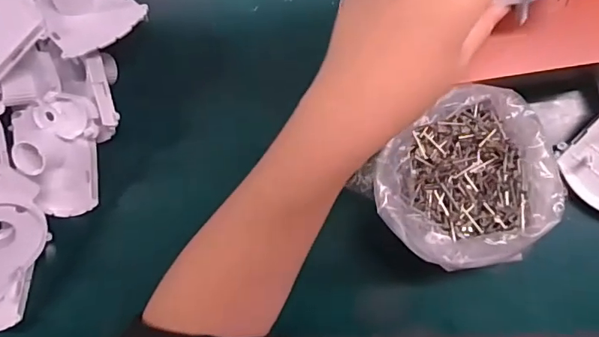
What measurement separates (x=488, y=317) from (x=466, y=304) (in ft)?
0.060

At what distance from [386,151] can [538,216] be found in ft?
0.315

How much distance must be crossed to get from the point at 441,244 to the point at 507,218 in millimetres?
43

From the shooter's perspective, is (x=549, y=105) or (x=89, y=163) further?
(x=89, y=163)

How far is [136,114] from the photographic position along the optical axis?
416 millimetres

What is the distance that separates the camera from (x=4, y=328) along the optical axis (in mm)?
411

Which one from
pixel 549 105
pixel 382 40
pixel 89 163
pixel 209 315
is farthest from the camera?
pixel 89 163

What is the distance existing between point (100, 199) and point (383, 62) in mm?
277

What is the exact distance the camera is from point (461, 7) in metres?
0.230

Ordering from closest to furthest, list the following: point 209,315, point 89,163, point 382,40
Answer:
1. point 382,40
2. point 209,315
3. point 89,163

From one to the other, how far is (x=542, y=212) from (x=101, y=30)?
330 mm

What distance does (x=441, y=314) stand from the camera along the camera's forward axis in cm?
36.7

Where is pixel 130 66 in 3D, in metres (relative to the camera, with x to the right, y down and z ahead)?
(-0.138, -0.085, 0.415)

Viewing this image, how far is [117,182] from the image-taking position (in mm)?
417

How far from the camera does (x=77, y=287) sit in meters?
0.423

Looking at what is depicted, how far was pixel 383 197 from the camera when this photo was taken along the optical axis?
300mm

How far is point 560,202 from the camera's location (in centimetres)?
27.2

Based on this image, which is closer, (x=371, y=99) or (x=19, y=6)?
(x=371, y=99)

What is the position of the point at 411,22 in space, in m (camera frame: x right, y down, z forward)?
(0.054, -0.071, 0.231)

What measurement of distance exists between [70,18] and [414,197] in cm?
29.3

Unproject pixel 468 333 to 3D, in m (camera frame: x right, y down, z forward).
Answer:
(0.125, 0.121, 0.366)

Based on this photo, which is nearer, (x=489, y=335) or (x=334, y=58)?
(x=334, y=58)

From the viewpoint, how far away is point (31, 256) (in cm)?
40.7
